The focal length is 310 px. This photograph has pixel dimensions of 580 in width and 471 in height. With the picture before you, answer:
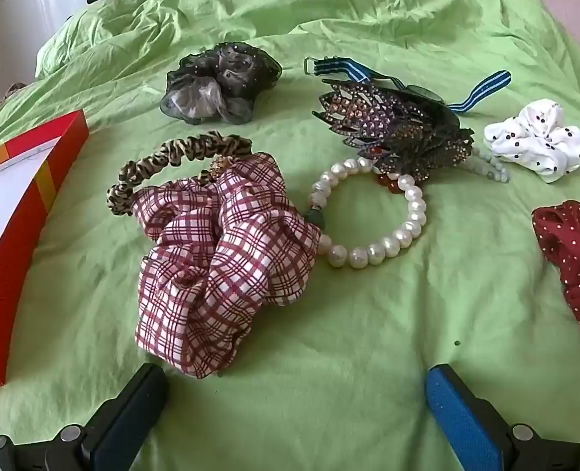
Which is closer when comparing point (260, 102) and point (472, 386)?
point (472, 386)

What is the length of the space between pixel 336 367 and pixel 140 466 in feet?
0.24

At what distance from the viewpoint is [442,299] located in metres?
0.11

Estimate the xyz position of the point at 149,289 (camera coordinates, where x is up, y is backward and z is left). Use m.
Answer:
(-0.016, -0.092, 0.047)

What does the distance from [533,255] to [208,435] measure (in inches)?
6.75

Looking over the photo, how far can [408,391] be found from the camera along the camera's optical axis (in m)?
0.09

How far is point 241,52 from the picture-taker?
7.81 inches

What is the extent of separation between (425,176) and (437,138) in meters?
0.03

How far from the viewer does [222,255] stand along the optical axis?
0.09m

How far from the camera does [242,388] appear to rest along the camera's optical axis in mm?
89

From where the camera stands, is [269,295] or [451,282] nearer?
[269,295]

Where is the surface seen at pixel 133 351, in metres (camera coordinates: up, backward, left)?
(-0.042, -0.098, 0.060)

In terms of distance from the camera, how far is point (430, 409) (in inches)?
3.14

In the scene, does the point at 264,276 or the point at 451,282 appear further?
the point at 451,282

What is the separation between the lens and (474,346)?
0.10 metres

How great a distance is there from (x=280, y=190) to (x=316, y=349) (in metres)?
0.06

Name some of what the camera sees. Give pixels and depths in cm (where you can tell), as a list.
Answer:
- leopard hair tie (172, 159)
- plaid scrunchie (220, 253): 9.5 cm
- green sheet (348, 443): 7.4 cm
- striped watch (359, 71): 27.2 cm
- white dotted scrunchie (537, 140): 15.9 cm
- grey scrunchie (215, 79): 20.8 cm

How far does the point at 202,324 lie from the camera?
0.291 feet
